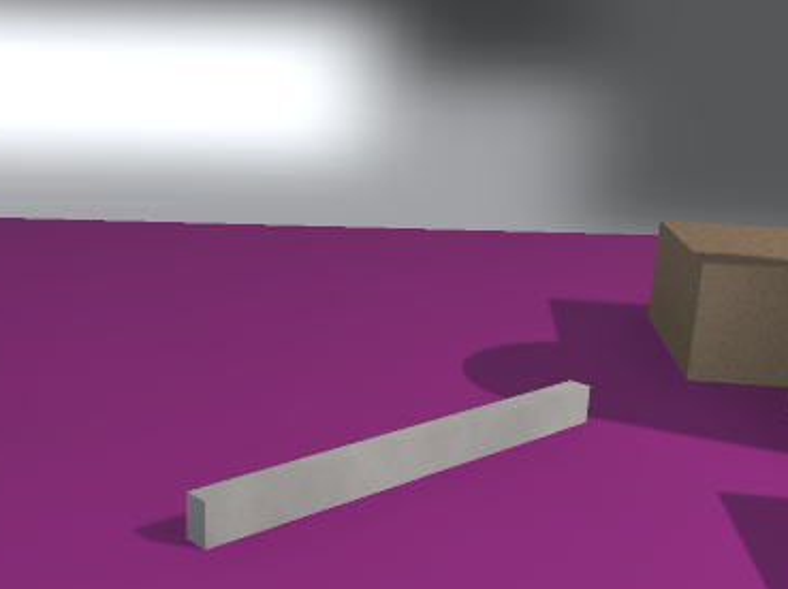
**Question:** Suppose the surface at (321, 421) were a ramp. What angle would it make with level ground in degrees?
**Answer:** about 0°

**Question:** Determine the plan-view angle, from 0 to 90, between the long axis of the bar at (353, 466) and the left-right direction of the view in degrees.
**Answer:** about 45°

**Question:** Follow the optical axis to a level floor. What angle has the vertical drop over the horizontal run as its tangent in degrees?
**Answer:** about 13°

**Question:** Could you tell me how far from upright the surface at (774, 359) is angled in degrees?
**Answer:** about 0°

